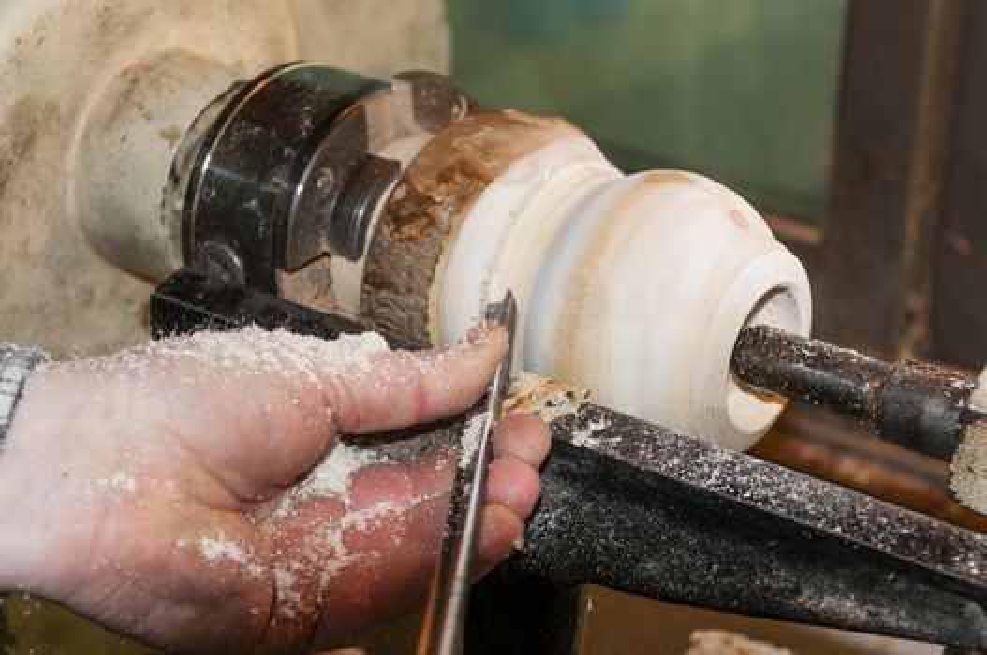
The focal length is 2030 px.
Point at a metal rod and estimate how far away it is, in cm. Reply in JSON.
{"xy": [858, 388], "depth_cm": 70.9}
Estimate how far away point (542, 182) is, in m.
0.762
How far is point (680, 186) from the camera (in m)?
0.749
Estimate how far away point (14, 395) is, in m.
0.671
